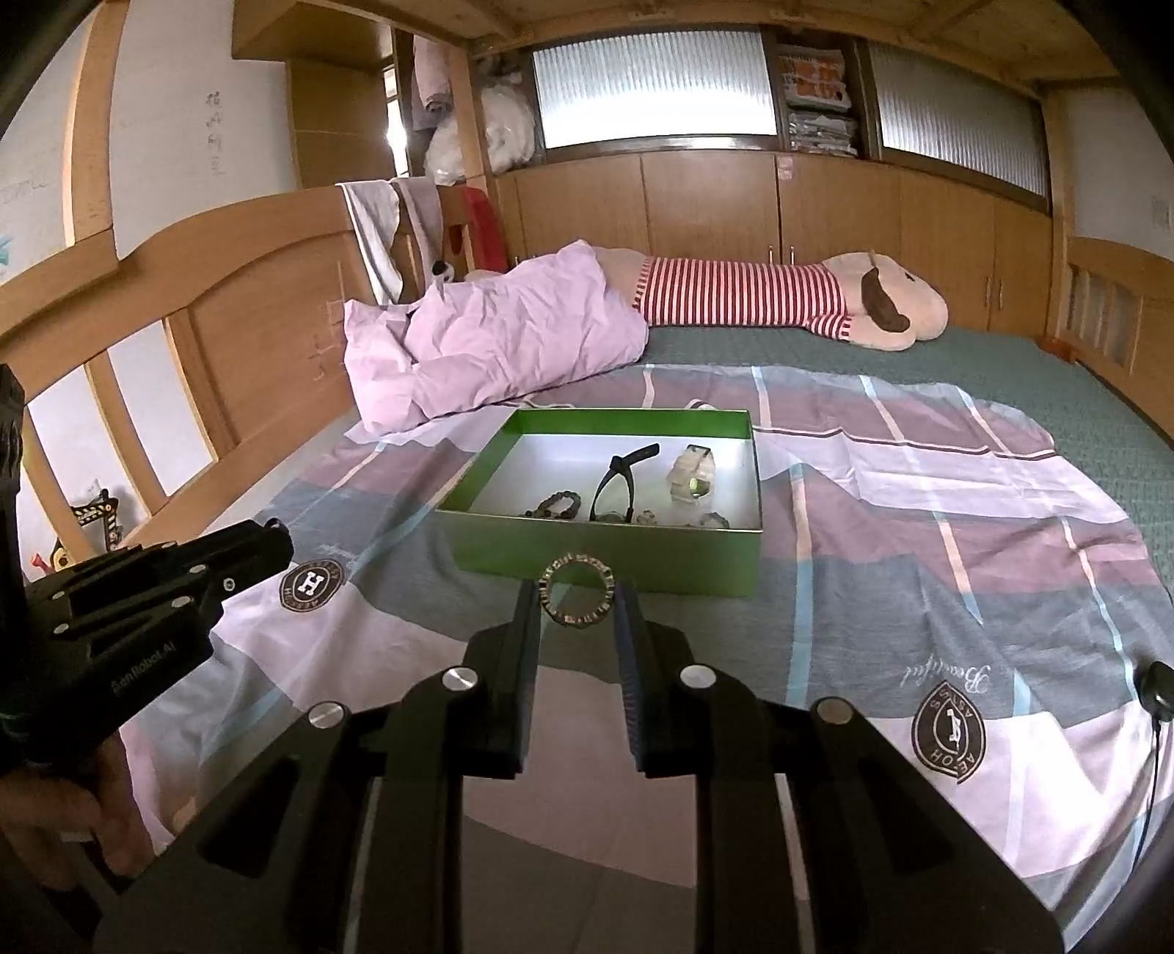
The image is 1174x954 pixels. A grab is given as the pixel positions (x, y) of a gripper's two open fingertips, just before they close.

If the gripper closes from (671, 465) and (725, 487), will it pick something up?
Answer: Yes

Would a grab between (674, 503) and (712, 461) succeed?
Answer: Yes

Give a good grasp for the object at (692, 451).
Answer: [[663, 492], [721, 470]]

